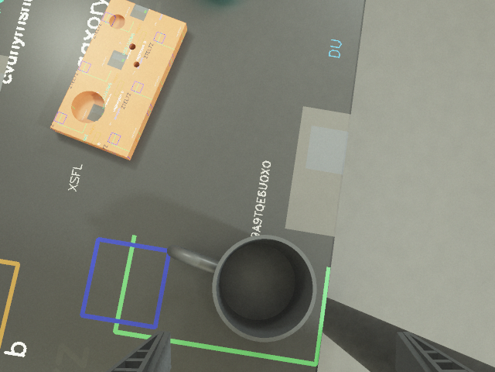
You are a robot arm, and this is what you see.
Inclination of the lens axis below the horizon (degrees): 81 deg
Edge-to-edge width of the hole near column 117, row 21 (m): 0.015 metres
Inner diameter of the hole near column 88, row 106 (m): 0.030 metres
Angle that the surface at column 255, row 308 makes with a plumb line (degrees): 90 deg
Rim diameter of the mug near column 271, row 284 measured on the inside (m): 0.069 metres
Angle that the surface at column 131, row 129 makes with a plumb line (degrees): 90 deg
